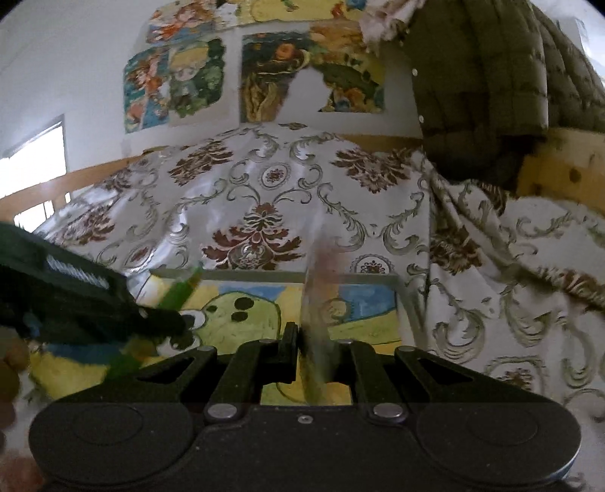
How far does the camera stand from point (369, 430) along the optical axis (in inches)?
1.91

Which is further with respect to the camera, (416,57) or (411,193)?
(416,57)

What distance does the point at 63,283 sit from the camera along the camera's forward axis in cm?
8.9

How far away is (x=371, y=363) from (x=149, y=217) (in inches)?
21.46

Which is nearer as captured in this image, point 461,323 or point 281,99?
point 461,323

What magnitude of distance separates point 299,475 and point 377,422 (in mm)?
21

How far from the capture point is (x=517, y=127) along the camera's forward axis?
0.377 meters

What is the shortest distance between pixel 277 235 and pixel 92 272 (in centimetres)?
38.8

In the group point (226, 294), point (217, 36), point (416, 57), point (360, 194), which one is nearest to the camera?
point (226, 294)

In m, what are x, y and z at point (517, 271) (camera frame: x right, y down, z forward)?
(0.285, 0.014, 0.302)

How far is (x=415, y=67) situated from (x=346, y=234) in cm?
56.7

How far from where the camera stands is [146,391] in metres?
0.057

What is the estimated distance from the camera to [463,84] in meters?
0.495

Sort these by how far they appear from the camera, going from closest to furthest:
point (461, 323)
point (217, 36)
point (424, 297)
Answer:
point (461, 323)
point (424, 297)
point (217, 36)

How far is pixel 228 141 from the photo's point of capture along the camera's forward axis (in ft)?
2.133

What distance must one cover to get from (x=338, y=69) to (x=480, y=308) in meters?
0.961

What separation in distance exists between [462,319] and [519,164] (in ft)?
1.429

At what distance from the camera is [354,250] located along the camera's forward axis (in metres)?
0.440

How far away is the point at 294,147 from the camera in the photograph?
615 mm

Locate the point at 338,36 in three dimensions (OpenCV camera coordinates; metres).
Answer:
(0.121, -0.826, 0.798)

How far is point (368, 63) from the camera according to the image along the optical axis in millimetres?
835

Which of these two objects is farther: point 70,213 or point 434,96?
point 434,96

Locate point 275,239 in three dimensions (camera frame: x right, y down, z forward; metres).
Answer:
(-0.052, -0.037, 0.479)
